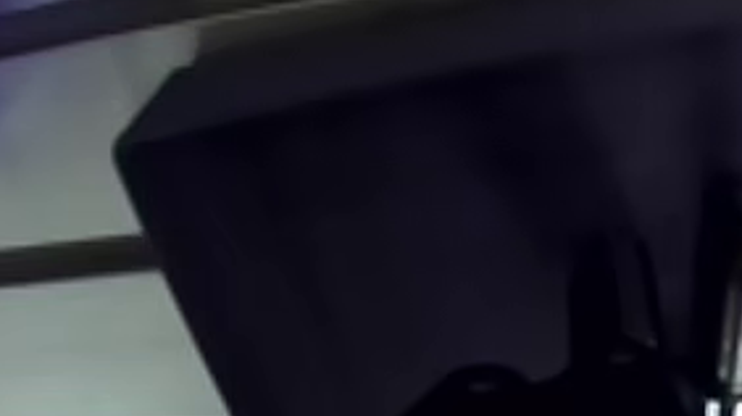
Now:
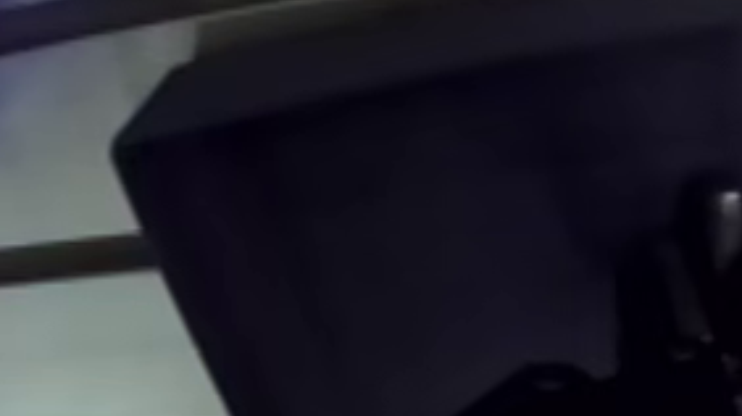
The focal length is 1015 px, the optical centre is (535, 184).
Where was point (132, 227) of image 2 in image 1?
[136, 228]
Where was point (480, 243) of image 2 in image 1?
[477, 244]
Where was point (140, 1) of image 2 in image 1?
[142, 4]
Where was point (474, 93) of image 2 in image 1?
[472, 95]
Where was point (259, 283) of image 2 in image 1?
[259, 283]
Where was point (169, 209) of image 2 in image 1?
[169, 211]
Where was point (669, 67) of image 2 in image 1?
[664, 69]
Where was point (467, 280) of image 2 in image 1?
[464, 280]
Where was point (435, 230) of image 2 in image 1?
[433, 231]
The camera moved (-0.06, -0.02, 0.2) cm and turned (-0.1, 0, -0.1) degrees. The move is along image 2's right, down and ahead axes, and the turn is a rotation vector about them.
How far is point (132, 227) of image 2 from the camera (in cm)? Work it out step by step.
Same point in image 1: (136, 228)
Lens distortion: too large to triangulate
Depth by eye: about 18.8 cm
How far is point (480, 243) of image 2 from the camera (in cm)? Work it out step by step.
Same point in image 1: (477, 244)
Lens distortion: small
Corrected for the turn = (477, 244) rotated by (0.1, 0, 0.1) degrees = (477, 242)
Parallax in x = 477 - 480 = -3 px, too small to triangulate
Depth by eye: about 17.8 cm
